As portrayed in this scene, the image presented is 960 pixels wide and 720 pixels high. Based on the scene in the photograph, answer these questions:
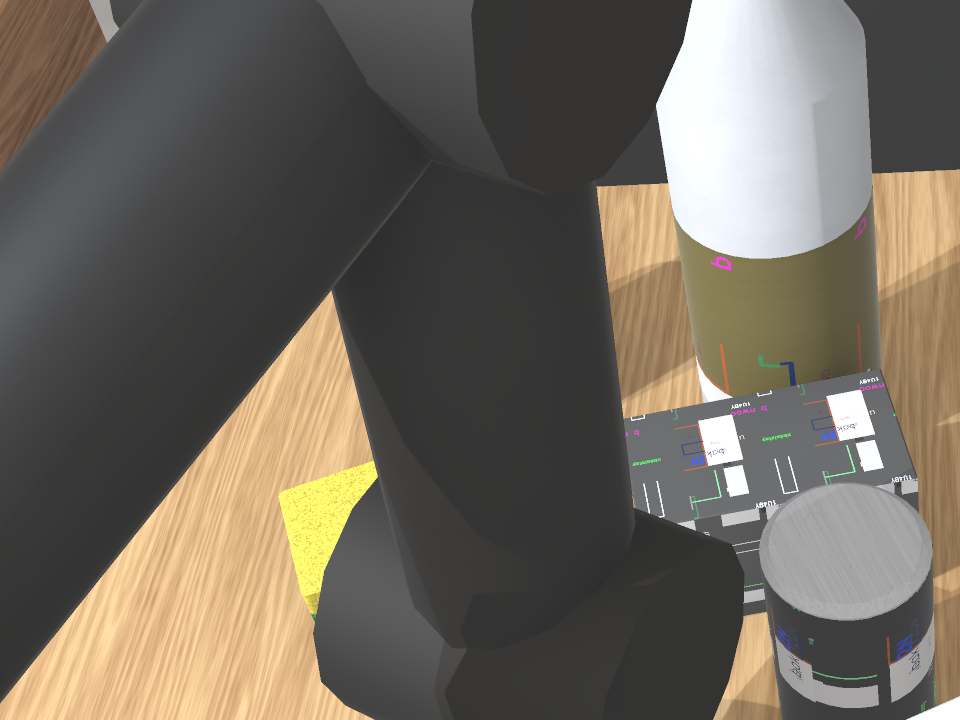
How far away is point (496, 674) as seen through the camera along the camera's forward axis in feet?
1.777

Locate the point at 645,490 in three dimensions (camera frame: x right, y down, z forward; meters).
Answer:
(0.073, 0.058, 0.763)

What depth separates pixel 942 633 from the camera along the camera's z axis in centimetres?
77.4

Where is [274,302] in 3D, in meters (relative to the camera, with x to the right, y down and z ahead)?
(-0.047, -0.013, 0.394)

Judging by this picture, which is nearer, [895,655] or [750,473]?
[895,655]

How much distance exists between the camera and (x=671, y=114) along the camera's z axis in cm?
70.8

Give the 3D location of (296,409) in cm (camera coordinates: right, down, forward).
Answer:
(-10.1, 2.7, 95.2)

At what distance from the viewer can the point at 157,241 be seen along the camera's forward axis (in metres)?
0.376

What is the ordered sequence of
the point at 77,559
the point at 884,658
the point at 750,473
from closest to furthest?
the point at 77,559
the point at 884,658
the point at 750,473

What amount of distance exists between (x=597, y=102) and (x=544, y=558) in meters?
0.158

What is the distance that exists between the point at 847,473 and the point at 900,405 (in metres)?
0.135

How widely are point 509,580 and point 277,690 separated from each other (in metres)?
0.335

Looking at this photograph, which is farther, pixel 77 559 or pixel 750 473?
pixel 750 473

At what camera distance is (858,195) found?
2.408ft

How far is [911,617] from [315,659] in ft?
0.990

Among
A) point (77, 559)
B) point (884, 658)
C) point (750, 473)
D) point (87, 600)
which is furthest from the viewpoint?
point (87, 600)

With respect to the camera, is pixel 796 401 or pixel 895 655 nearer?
pixel 895 655

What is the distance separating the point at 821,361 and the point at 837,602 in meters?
0.163

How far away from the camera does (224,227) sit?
1.246 ft

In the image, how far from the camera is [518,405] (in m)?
0.475

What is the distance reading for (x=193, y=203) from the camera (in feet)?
1.239

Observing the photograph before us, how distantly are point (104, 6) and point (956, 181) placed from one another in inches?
71.88

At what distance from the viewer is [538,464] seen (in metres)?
0.492
